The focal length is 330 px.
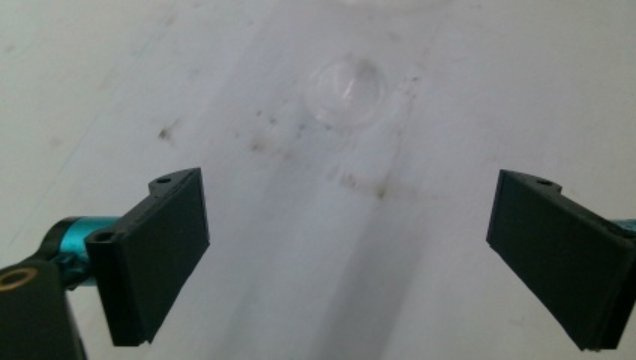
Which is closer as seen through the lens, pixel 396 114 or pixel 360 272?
pixel 360 272

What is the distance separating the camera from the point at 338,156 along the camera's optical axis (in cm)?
17.3

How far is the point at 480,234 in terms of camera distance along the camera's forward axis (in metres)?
0.162

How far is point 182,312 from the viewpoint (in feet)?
0.484

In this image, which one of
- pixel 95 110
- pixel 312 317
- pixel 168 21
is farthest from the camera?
pixel 168 21

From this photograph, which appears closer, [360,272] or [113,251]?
[113,251]

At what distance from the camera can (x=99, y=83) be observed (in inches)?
7.20

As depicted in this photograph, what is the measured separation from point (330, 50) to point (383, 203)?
0.097 m

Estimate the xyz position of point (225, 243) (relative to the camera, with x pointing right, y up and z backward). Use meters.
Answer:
(-0.045, -0.031, -0.158)

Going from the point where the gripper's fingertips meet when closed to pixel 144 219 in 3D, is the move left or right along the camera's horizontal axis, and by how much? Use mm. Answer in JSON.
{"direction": "left", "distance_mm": 47}

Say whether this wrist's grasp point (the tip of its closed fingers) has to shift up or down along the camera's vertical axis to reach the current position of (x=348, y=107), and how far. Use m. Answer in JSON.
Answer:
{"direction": "up", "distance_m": 0.048}

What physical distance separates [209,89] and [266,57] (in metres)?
0.038

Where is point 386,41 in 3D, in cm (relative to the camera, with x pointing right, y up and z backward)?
(4.1, 8.5, -19.8)

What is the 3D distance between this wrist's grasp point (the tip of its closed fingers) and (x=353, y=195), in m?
0.054

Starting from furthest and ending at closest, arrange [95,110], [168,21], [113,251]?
1. [168,21]
2. [95,110]
3. [113,251]

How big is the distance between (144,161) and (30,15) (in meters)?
0.125

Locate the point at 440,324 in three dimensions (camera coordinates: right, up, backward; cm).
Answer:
(5.6, -6.6, -14.9)

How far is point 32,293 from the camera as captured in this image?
0.056 m

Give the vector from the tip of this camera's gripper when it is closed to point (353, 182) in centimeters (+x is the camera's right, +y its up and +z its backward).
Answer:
(0.8, 0.6, -5.5)

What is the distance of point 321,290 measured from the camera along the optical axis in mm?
152

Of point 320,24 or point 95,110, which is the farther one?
point 320,24

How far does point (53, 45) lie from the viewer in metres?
0.190

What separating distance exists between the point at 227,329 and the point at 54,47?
0.189 meters

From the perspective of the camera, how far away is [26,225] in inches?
6.19

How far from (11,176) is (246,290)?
0.443 feet

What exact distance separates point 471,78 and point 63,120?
0.231 m

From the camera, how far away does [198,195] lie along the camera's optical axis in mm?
98
